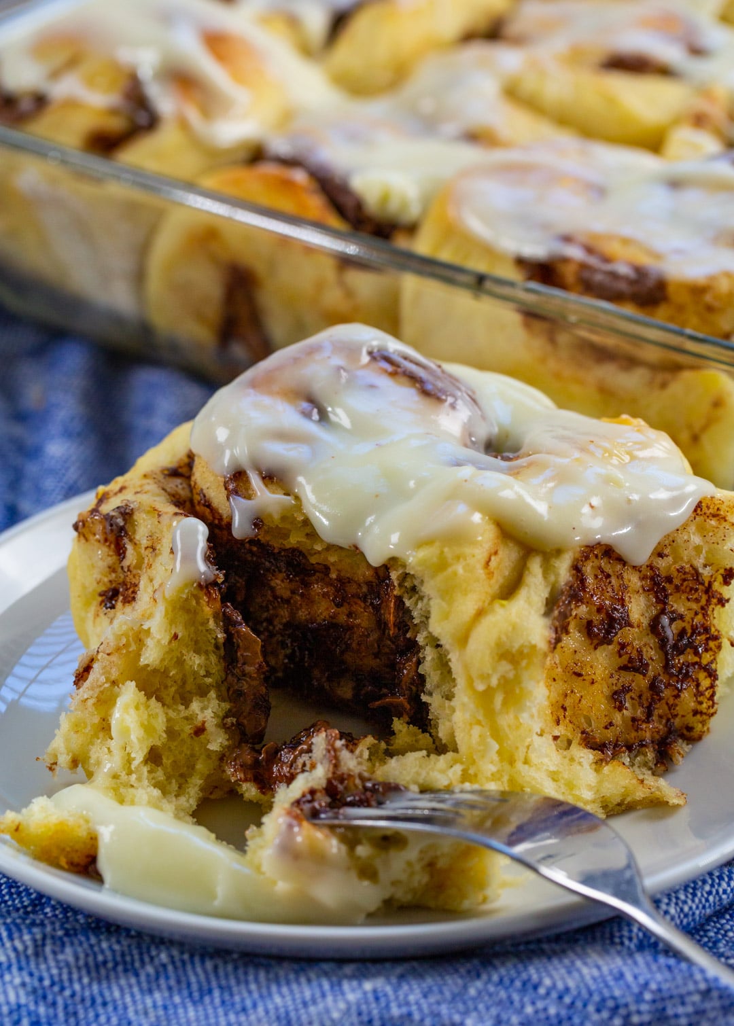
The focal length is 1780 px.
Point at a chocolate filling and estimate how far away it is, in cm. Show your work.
Position in the image: (323, 623)
Edge pixels: (195, 500), (425, 715)
Span in pixels = √((425 - 195)² + (715 - 500)²) = 315 px
Real span ≈ 4.7 cm
Distance = focal length · real span / span in pixels = 1780 · 4.7 / 315 = 26.6 cm
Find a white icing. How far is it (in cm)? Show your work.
Position in the image: (438, 452)
Edge pixels: (203, 412), (708, 494)
Span in pixels = √((708 - 203)² + (494 - 412)²) = 512 px
Real span ≈ 7.4 cm
Distance = focal length · real span / span in pixels = 1780 · 7.4 / 512 = 25.7 cm
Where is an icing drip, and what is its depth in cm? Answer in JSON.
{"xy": [190, 556], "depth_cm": 25.8}
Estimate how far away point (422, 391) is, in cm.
27.0
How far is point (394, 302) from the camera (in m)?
0.37
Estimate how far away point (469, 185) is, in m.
0.37
